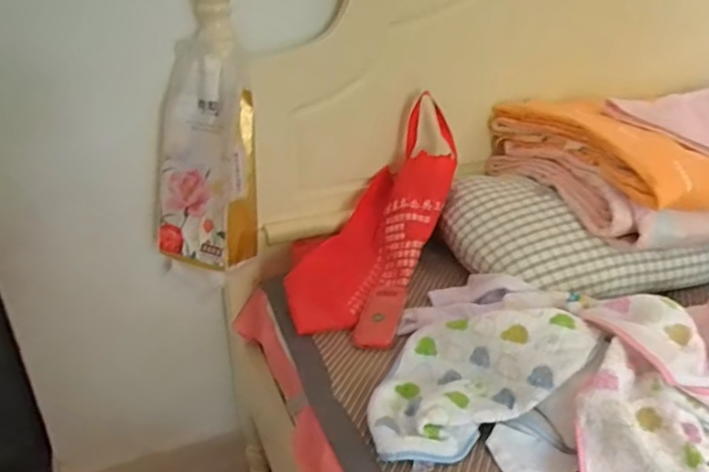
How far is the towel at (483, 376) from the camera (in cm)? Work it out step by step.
Edges: (379, 458), (575, 315)
Actual size ≈ 29.4 cm
Size in pixels = √((575 − 379)² + (458 − 315)²) = 243 px
Focal length ≈ 560 px
Distance = focal length × actual size ÷ size in pixels = 560 × 29.4 ÷ 243 = 67.8 cm
